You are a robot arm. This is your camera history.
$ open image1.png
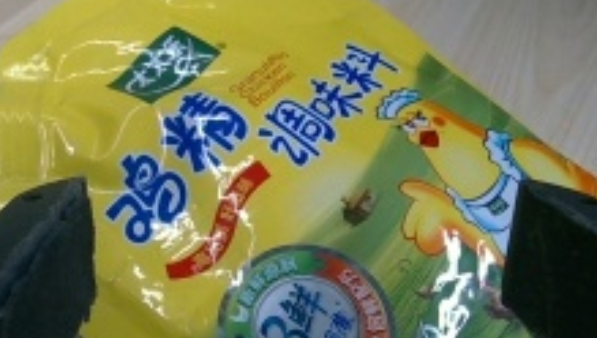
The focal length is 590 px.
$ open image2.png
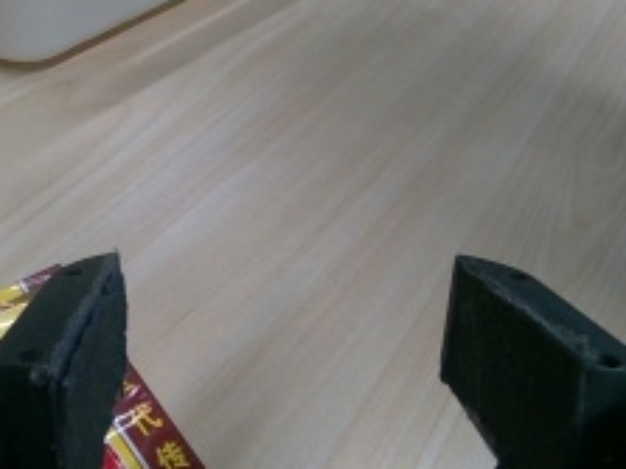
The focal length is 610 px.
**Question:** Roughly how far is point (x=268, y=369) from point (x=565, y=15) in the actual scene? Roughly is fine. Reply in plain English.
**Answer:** Roughly 32 centimeters in a straight line.

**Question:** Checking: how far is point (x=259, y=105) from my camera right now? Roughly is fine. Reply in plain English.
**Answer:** It's 25 centimeters away.

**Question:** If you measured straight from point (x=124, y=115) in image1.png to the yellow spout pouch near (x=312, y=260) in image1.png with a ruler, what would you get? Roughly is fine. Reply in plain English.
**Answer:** 7 centimeters or so.

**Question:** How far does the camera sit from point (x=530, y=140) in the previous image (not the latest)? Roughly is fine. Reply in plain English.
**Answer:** Somewhere near 19 centimeters.

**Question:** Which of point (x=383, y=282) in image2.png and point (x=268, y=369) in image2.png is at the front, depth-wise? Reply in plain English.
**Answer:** Going with point (x=268, y=369) in image2.png.

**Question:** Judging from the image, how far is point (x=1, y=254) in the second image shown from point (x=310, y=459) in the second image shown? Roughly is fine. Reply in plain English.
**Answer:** I get 11 centimeters.

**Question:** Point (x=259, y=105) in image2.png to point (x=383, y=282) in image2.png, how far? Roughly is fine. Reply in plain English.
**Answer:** Close to 9 centimeters.

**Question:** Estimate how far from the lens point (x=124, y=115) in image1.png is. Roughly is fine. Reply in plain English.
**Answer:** Somewhere near 17 centimeters.

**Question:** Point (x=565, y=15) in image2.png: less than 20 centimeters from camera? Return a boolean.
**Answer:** False

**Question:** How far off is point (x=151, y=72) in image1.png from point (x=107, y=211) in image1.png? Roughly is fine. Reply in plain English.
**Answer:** Approximately 5 centimeters.

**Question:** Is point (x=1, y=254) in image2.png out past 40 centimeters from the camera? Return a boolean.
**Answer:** False

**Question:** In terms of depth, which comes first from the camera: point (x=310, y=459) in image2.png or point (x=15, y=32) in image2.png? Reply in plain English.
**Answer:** It looks like point (x=310, y=459) in image2.png is nearer.

